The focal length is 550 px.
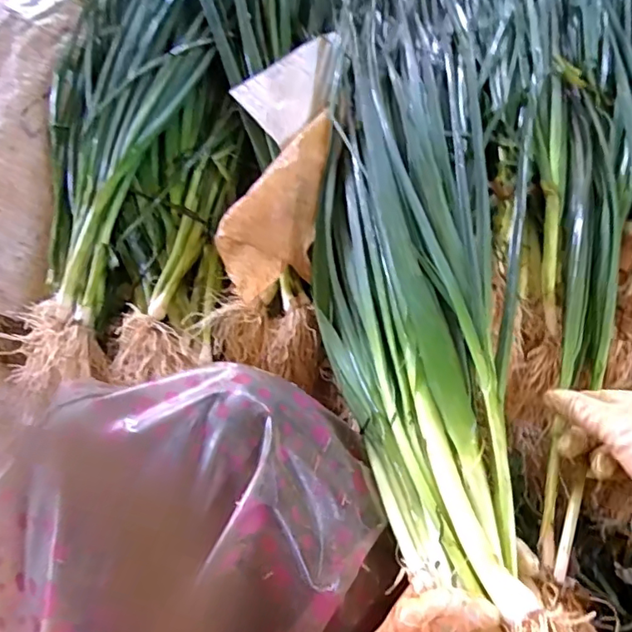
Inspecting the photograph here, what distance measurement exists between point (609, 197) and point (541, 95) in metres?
0.145

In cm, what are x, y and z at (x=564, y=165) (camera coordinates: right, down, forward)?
(25.4, -15.3, 54.5)

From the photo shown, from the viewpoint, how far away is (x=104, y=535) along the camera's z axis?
0.355 meters

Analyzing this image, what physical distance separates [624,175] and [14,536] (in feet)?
2.021

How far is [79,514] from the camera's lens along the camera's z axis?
1.167 feet

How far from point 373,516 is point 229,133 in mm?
465

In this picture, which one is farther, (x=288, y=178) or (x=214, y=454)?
(x=288, y=178)

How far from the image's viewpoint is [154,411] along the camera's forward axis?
38.4cm

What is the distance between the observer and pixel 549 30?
0.648 m

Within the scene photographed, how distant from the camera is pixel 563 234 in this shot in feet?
1.684

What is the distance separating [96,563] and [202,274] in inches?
12.85

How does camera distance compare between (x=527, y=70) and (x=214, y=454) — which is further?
(x=527, y=70)

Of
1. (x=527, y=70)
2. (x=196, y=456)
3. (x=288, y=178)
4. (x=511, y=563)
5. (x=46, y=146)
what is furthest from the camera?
(x=46, y=146)

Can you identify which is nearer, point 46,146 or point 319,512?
point 319,512

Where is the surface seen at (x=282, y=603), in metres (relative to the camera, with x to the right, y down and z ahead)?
(-0.021, 0.185, 0.342)

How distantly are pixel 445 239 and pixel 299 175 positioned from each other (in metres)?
0.177

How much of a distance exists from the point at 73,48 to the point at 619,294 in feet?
2.415

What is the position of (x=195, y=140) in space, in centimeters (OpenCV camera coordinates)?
(-13.5, -19.9, 65.2)

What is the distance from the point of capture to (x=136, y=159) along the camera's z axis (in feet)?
2.067

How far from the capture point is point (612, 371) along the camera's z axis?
0.450 m

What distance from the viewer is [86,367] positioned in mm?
592

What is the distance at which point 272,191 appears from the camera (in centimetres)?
52.1

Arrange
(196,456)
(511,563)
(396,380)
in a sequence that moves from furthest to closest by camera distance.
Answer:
(396,380) → (196,456) → (511,563)
